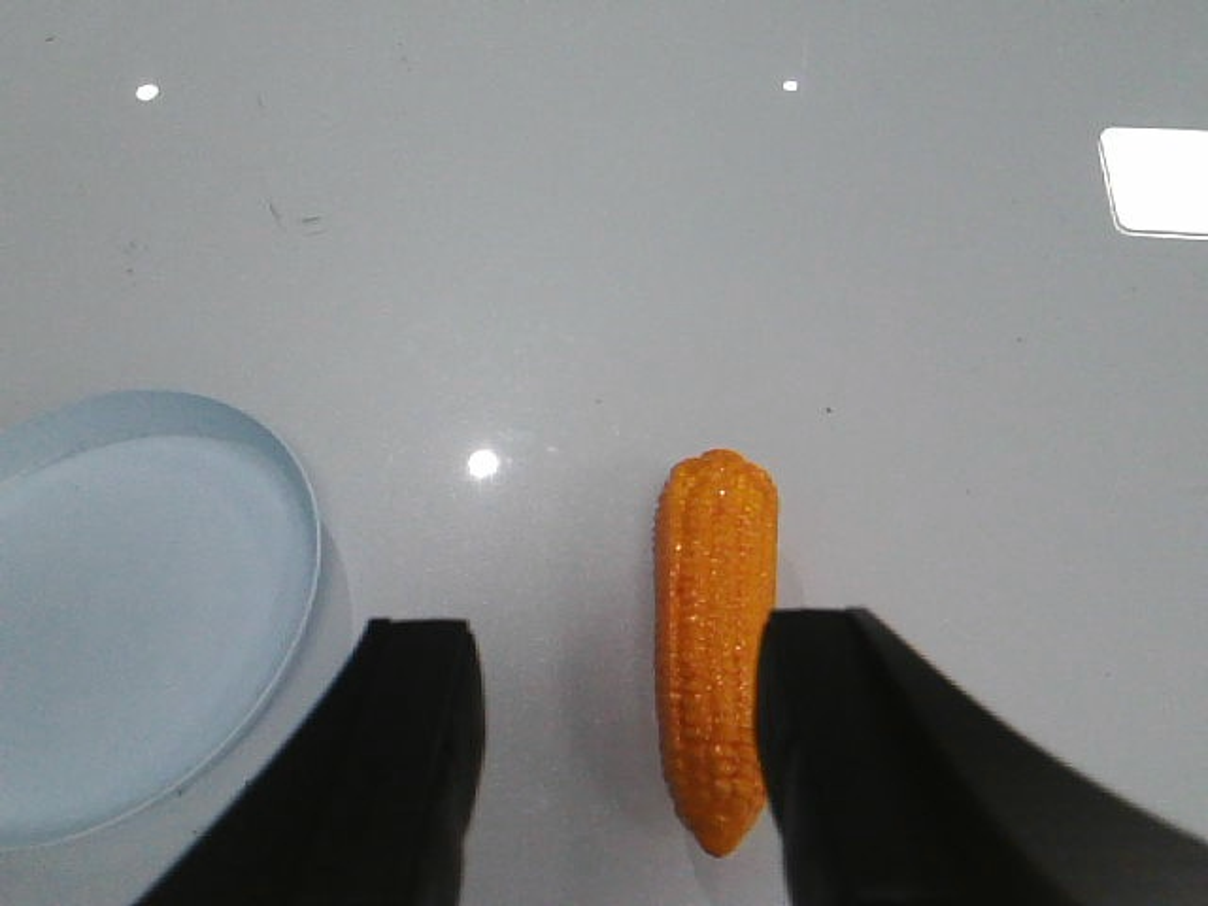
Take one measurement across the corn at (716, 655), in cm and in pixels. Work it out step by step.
Real span: about 13.6 cm
Edge pixels: (716, 450), (716, 855)
Span in pixels = 855 - 450 = 405 px
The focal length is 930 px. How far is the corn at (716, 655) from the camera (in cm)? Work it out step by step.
Distance from the camera = focal length * real span / span in pixels = 930 * 13.6 / 405 = 31.2 cm
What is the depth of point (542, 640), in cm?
35.2
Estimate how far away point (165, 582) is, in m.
0.372
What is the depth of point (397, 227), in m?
0.472
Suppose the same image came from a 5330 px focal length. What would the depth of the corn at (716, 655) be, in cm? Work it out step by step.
Distance from the camera = focal length * real span / span in pixels = 5330 * 13.6 / 405 = 179.0 cm
